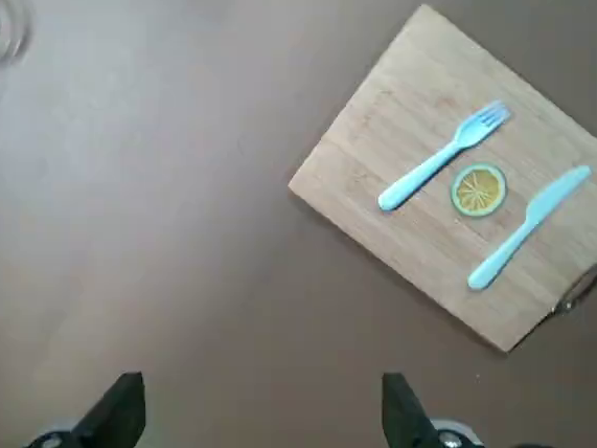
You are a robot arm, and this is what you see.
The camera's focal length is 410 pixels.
est. distance point (500, 44) to point (336, 183) (inches):
9.0
point (109, 273) depth (inches):
21.4
estimated depth of point (336, 183) (inches):
18.9
